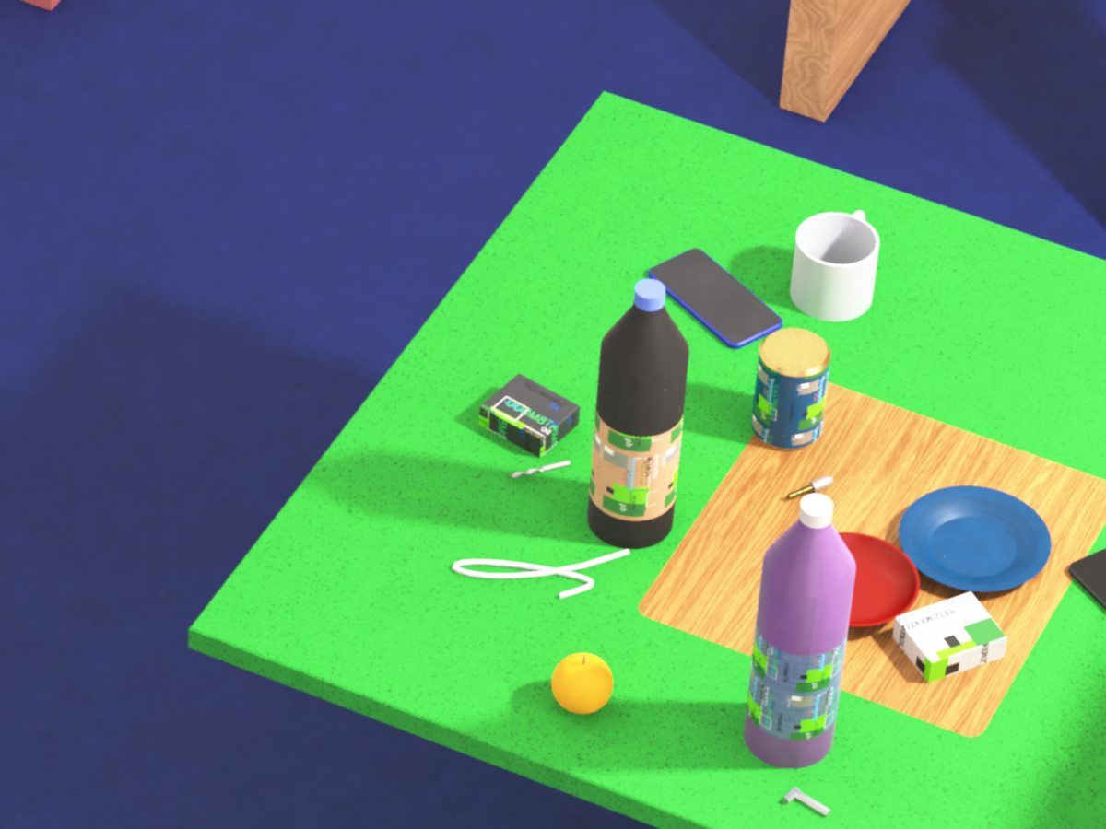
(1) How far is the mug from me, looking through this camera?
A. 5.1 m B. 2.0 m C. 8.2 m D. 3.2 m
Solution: A
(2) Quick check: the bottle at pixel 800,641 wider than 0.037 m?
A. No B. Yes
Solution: B
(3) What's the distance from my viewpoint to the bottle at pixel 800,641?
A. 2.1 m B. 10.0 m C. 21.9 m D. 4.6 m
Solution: D
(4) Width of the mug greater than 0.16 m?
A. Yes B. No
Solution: B
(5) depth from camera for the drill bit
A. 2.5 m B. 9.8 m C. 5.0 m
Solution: C
